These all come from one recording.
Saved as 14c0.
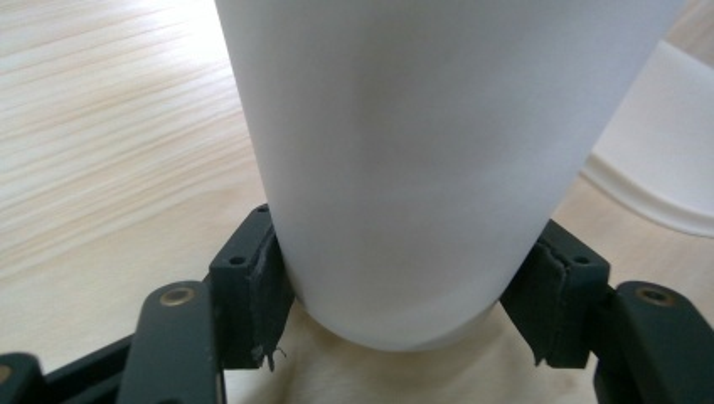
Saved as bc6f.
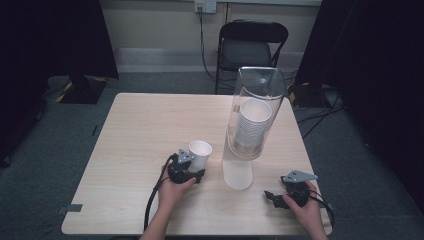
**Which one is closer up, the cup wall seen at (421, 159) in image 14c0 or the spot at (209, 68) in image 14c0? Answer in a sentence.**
In the depth comparison of the cup wall seen at (421, 159) in image 14c0 and the spot at (209, 68) in image 14c0, the closer one is the cup wall seen at (421, 159) in image 14c0.

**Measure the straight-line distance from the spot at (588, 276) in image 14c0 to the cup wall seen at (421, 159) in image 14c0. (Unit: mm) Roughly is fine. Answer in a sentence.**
Going straight from the spot at (588, 276) in image 14c0 to the cup wall seen at (421, 159) in image 14c0 covers 43 mm.

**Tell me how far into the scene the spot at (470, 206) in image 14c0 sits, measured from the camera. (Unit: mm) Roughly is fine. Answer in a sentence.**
The distance between the lens and the spot at (470, 206) in image 14c0 is 50 mm.

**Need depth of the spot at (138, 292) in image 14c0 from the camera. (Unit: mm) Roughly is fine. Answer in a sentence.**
The depth of the spot at (138, 292) in image 14c0 is 115 mm.

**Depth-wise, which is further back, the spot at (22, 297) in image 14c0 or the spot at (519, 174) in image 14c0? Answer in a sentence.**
Of the spot at (22, 297) in image 14c0 and the spot at (519, 174) in image 14c0, the more distant from the viewpoint is the spot at (22, 297) in image 14c0.

